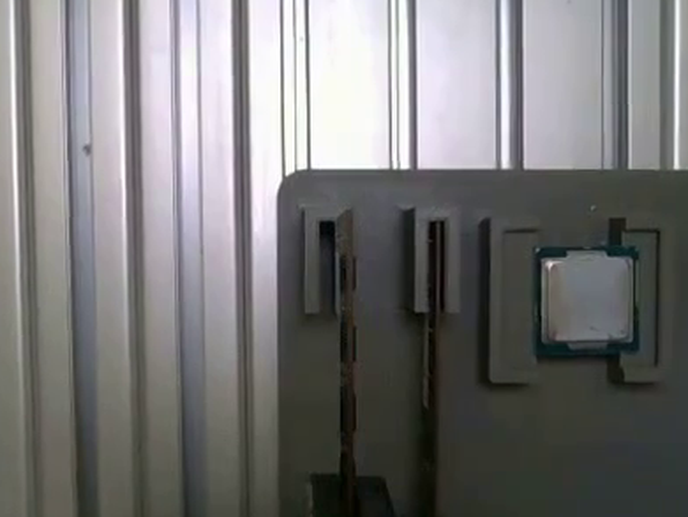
- breadth of the square silver processor chip: 3.3 centimeters.
